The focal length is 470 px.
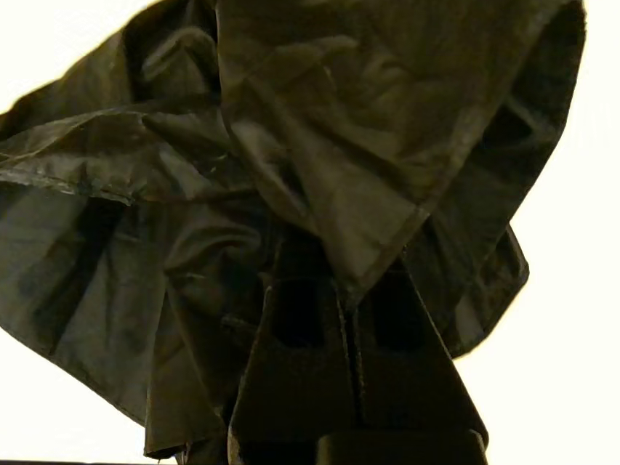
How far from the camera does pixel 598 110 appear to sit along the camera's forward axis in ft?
0.80

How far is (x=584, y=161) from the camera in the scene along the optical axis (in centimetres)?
24.9

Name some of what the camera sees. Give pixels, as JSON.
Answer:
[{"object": "garment", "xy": [112, 181]}]

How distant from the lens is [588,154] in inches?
9.74

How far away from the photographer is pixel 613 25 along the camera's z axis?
0.803ft
